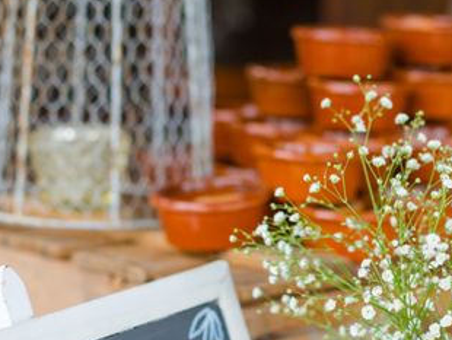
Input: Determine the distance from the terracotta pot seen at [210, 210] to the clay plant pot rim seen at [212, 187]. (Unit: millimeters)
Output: ~84mm
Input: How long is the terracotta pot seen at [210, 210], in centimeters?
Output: ~11cm
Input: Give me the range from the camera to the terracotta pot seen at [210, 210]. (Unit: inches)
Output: ~65in
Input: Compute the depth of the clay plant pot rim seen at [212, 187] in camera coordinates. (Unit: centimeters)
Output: ~173cm
